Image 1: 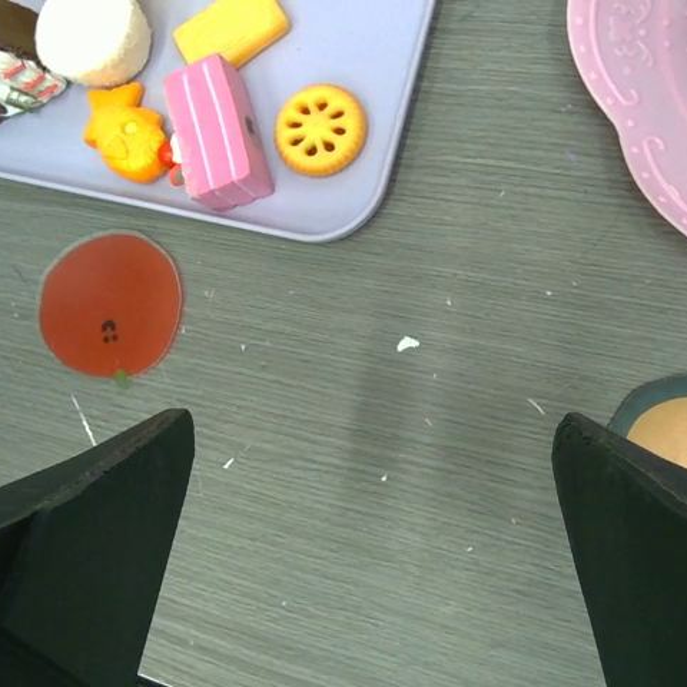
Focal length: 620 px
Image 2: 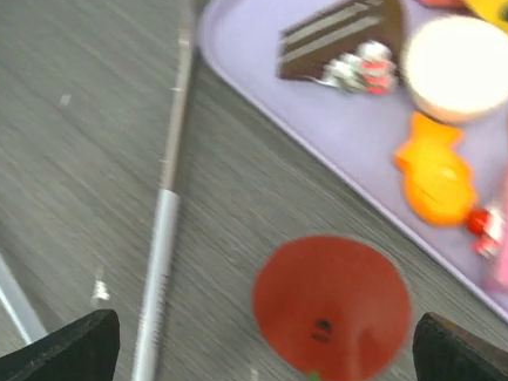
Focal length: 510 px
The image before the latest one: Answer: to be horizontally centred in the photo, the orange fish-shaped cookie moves right.
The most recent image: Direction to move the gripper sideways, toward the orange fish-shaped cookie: right.
